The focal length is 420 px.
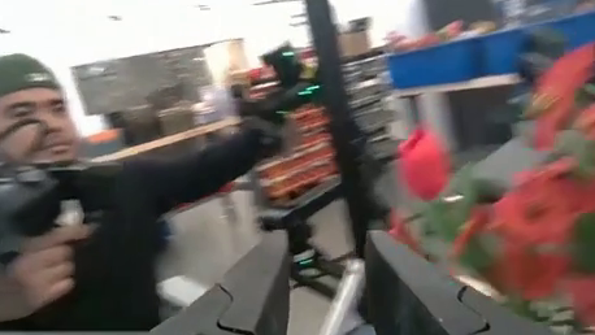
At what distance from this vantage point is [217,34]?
461.6cm

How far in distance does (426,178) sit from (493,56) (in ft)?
6.721

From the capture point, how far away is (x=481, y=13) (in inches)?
143.60

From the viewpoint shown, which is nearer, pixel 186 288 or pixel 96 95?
pixel 186 288

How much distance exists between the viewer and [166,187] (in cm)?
86.2

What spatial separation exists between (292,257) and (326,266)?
72 mm

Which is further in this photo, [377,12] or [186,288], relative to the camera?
[377,12]

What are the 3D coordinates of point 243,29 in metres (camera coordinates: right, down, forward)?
(-0.609, -1.557, 4.752)

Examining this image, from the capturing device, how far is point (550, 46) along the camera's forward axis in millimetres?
395

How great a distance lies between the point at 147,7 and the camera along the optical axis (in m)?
4.264

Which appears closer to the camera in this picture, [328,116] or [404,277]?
[404,277]

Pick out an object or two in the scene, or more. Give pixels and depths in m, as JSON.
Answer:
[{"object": "person", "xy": [122, 249], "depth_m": 0.802}]

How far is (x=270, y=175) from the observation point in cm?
375.3

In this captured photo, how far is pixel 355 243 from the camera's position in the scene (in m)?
0.635

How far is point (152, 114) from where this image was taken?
2966 millimetres

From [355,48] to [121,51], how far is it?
7.513ft

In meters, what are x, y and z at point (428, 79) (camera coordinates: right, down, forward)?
(0.723, -0.486, 2.353)

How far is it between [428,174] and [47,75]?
821 millimetres
